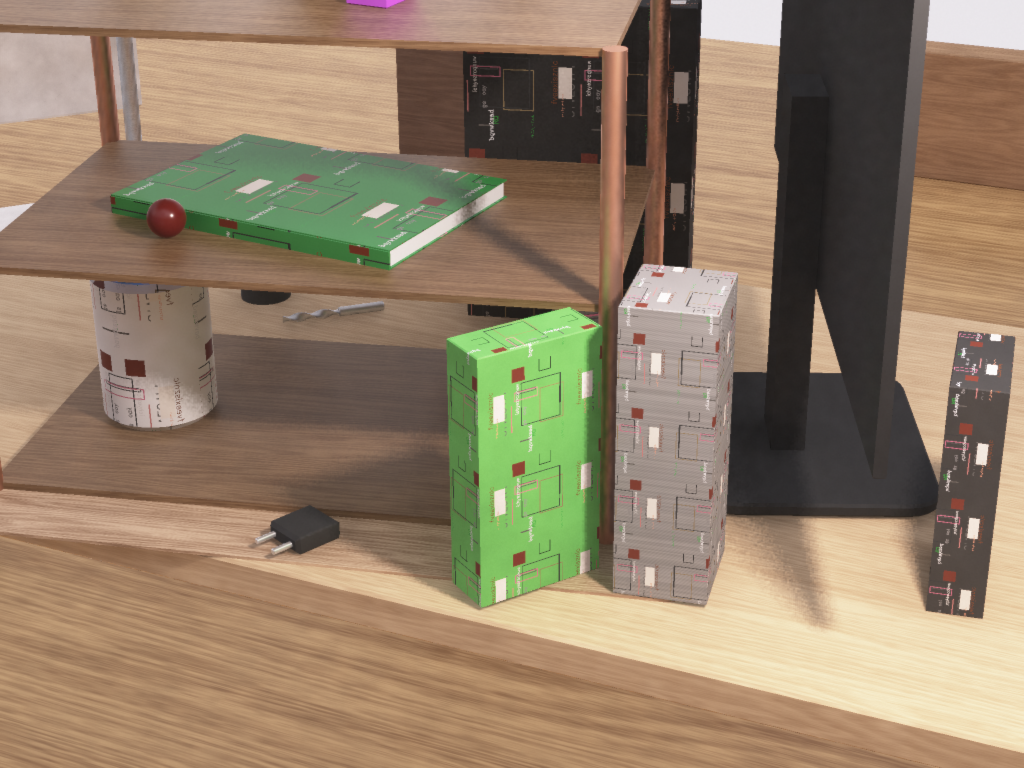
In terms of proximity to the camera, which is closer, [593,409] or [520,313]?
[593,409]

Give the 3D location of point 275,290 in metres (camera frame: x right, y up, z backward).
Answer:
(-0.158, 0.062, -1.230)

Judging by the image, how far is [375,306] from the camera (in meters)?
1.63

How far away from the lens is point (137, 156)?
4.830 ft

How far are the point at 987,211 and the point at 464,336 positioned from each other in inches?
140.09

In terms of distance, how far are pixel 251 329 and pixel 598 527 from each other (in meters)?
0.50

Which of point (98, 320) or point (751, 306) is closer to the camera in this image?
point (98, 320)

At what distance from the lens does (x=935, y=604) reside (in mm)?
1181

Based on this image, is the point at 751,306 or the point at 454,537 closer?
the point at 454,537

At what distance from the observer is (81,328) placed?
1604 mm

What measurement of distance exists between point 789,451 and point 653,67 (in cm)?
30.9

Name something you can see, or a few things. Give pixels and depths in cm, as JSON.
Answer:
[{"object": "monitor", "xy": [849, 268], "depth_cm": 115.6}, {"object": "box", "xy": [673, 431], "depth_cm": 114.2}]

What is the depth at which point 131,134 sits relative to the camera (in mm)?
3220

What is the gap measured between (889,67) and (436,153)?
8.370 feet

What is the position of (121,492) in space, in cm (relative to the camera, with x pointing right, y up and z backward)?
(-28.0, -7.8, -132.1)

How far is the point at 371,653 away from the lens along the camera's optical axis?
2770 mm

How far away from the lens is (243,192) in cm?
135.1

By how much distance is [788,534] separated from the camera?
4.184 ft
